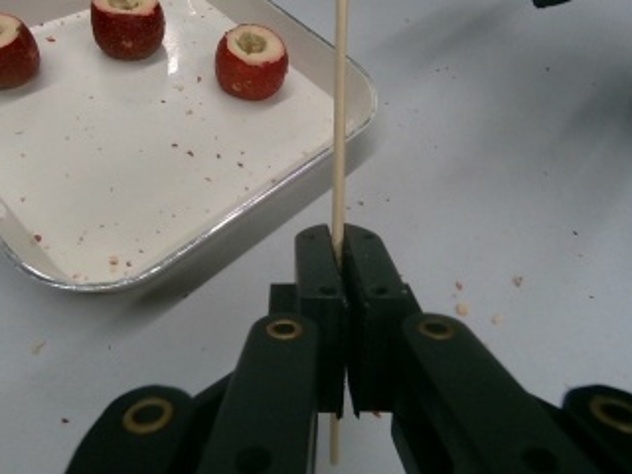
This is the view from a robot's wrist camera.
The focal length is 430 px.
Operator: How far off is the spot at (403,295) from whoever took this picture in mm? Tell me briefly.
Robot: The depth of the spot at (403,295) is 76 millimeters.
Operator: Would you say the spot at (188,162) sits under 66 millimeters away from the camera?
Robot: no
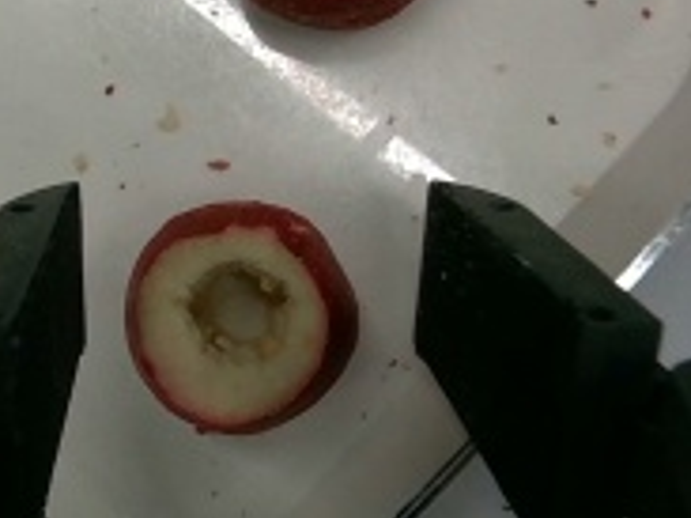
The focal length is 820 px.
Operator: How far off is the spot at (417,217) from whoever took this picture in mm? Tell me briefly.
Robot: The depth of the spot at (417,217) is 125 millimeters.
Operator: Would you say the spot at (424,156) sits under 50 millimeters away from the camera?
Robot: no
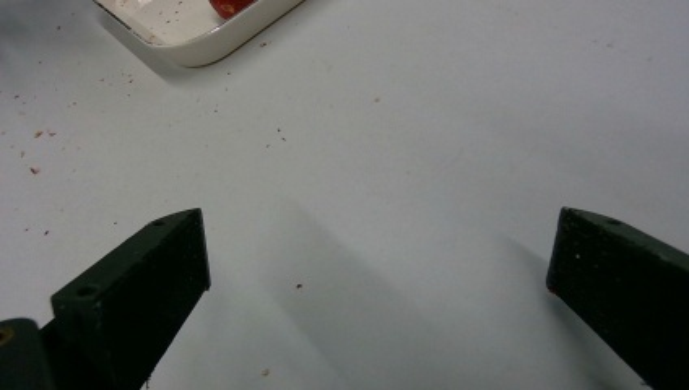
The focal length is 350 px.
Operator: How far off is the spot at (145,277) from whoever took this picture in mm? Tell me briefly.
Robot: The depth of the spot at (145,277) is 66 millimeters.
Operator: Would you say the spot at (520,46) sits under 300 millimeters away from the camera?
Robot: yes
